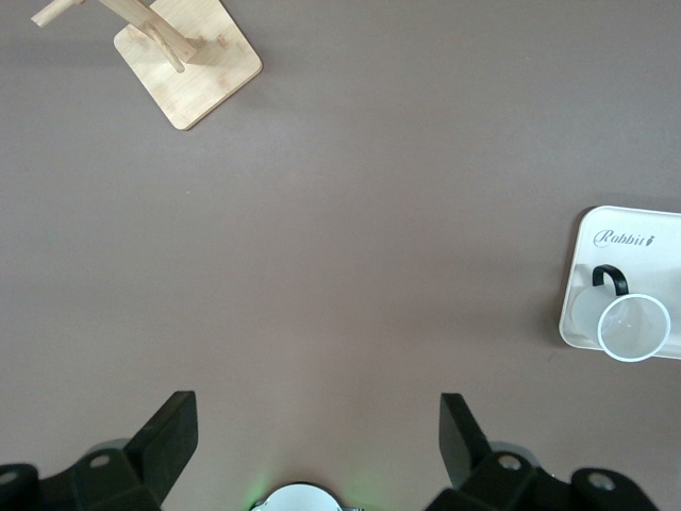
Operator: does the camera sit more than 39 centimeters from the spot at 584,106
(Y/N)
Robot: Y
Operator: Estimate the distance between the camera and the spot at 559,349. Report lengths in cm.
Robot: 65.3 centimeters
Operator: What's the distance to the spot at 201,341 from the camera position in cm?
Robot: 67.6 centimeters
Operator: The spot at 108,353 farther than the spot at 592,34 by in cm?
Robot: 11.4 centimeters
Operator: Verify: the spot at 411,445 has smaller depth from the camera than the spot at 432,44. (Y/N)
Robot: N
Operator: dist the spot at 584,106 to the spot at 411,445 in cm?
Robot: 59.1 centimeters
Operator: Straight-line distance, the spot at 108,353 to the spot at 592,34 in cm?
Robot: 88.9 centimeters
